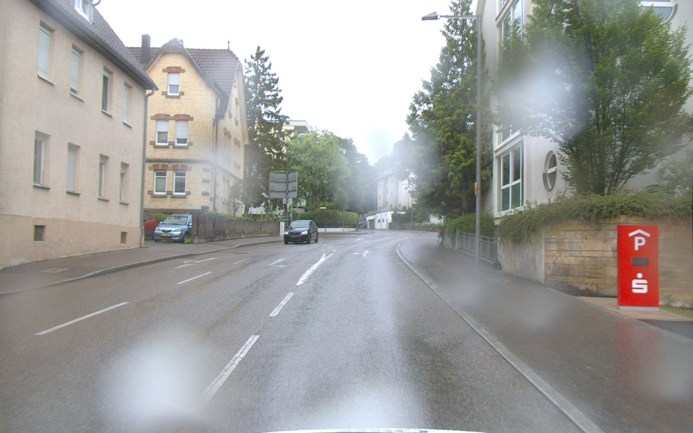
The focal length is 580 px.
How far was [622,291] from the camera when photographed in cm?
984

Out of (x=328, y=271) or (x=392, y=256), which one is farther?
(x=392, y=256)

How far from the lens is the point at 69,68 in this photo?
1826cm

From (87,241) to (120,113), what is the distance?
5320mm

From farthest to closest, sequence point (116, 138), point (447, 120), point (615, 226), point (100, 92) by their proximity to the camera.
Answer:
point (447, 120) → point (116, 138) → point (100, 92) → point (615, 226)

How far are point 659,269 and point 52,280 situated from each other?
12.9 m

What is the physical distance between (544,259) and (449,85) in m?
17.2

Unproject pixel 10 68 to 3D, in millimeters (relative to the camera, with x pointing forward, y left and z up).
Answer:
(15147, 8889, 3574)

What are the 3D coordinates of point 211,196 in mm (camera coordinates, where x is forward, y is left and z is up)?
(38363, 9245, 1049)

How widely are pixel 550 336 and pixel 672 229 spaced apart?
5669mm

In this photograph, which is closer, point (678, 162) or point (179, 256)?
point (678, 162)

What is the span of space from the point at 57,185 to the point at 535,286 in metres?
14.0

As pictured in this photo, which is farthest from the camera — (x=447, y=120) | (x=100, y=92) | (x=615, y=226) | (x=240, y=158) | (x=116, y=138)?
(x=240, y=158)

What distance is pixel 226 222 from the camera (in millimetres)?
35633

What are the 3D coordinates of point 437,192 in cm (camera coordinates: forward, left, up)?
(3082, -452, 102)

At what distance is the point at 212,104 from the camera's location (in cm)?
3779

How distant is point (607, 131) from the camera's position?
44.8 ft

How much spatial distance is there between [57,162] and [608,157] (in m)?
16.2

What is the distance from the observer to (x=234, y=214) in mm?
43400

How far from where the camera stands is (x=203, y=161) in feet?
122

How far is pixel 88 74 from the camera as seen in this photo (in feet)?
64.2

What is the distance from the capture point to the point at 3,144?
15.0m

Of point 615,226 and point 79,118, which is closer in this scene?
point 615,226
